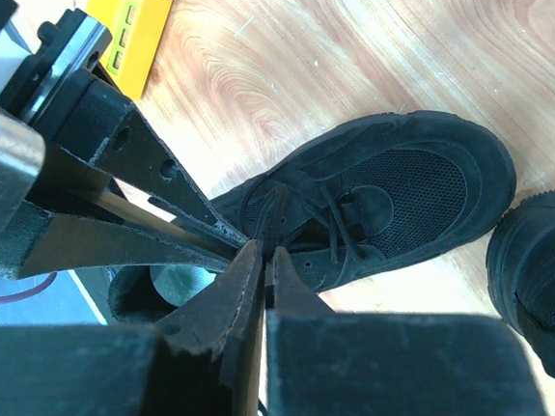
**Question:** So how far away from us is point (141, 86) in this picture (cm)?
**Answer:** 38.2 cm

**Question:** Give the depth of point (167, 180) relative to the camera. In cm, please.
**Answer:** 15.4 cm

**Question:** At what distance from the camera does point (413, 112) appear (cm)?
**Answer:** 26.7 cm

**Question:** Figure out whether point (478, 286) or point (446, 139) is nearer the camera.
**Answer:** point (446, 139)

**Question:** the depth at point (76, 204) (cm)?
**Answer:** 13.6 cm

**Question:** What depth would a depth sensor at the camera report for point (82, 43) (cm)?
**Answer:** 11.7 cm

